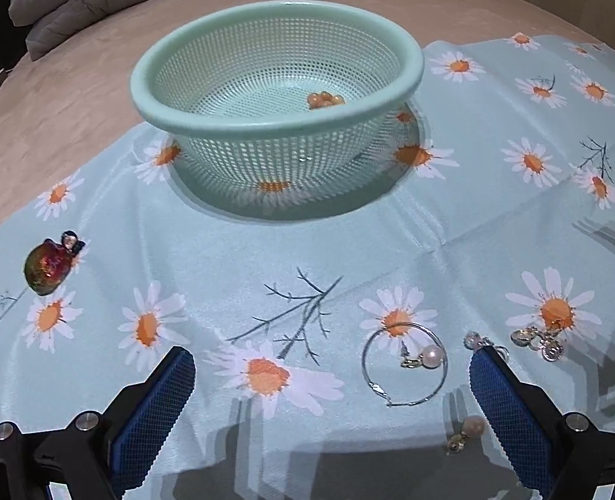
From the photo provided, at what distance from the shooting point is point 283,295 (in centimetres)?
18.8

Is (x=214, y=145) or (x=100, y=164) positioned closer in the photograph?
(x=214, y=145)

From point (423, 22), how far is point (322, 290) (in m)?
0.44

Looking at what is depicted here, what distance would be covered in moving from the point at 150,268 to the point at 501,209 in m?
0.23

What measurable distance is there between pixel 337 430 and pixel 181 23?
676 millimetres

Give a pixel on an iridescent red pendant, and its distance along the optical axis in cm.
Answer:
[49,265], 20.8 cm

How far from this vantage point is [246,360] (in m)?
0.17

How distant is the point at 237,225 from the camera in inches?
8.45

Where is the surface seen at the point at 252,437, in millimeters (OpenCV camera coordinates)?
(-28, 90, 146)

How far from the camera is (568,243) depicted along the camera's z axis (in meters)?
0.19

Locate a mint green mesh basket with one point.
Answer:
(198, 113)

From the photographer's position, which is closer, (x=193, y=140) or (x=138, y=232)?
(x=193, y=140)

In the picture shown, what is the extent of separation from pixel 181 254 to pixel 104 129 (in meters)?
0.22

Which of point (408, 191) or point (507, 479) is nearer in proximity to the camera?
point (507, 479)

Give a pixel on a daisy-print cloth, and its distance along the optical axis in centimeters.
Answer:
[276, 247], 20.4 centimeters

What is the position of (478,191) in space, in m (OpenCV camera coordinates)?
(0.119, -0.042, 0.217)

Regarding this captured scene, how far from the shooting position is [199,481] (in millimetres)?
133

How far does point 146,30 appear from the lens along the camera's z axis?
53.3 centimetres

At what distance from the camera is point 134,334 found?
180mm

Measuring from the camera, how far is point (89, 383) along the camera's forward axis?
6.54 inches

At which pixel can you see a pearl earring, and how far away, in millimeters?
[468,434], 135 millimeters
